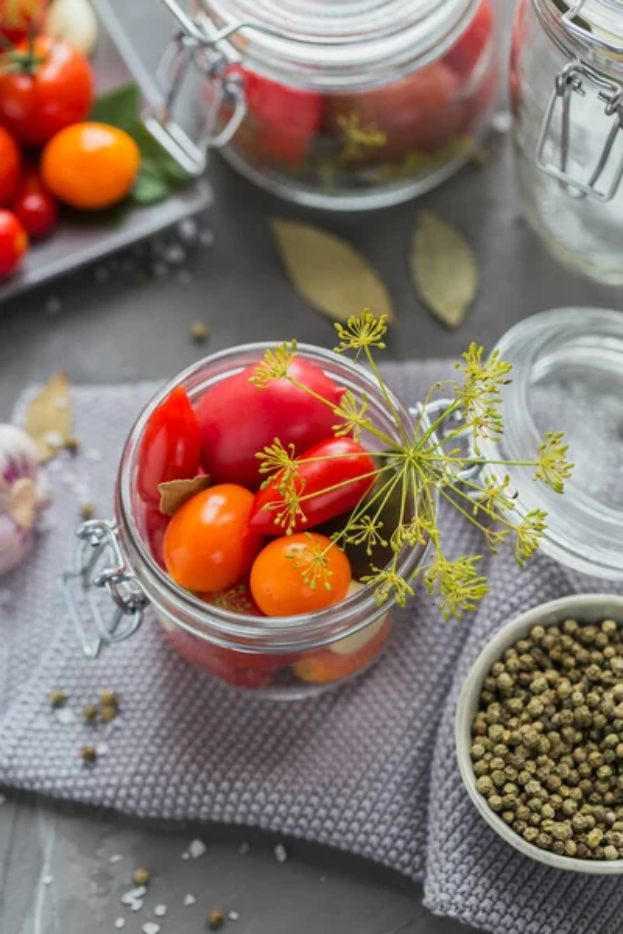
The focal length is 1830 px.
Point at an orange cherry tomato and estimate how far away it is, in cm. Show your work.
Position in the image: (212, 539)
Edge pixels: (187, 589), (237, 486)
Apparent size = √((237 - 187)² + (589 - 486)²) = 114 px
Actual size ≈ 3.5 cm
Depth = focal length × actual size / apparent size = 1830 × 3.5 / 114 = 56.2 cm
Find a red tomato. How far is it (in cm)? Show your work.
Position in the image: (262, 421)
Edge pixels: (203, 450), (335, 385)
Apparent size = √((335 - 203)² + (450 - 385)²) = 147 px
Actual size ≈ 4.6 cm
Depth = focal length × actual size / apparent size = 1830 × 4.6 / 147 = 57.3 cm
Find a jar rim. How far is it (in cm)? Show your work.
Position in the image: (214, 612)
Edge pixels: (195, 363), (285, 646)
Apparent size = √((285 - 195)² + (646 - 363)²) = 297 px
Actual size ≈ 9.2 cm
Depth = focal length × actual size / apparent size = 1830 × 9.2 / 297 = 56.7 cm
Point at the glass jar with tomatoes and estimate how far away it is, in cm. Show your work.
Position in the image: (235, 531)
Edge pixels: (239, 687), (254, 344)
Apparent size = √((254 - 239)² + (687 - 344)²) = 343 px
Actual size ≈ 10.7 cm
Depth = focal length × actual size / apparent size = 1830 × 10.7 / 343 = 57.1 cm
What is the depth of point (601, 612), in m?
0.614
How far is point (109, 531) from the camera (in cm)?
59.2
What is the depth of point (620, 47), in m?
0.573
